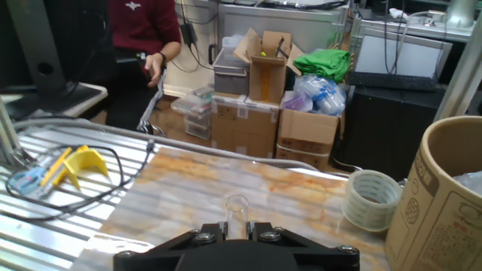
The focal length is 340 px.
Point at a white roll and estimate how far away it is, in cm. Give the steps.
Location: (373, 190)
Edges: (363, 228), (378, 172)
Span in the image = sqrt((378 - 363)^2 + (228 - 172)^2) = 58 px
Physical span ≈ 10.8 cm
Depth = focal length * physical span / span in the image = 340 * 10.8 / 58 = 63.3 cm
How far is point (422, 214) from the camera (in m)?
0.45
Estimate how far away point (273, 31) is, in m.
1.97
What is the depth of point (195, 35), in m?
2.17
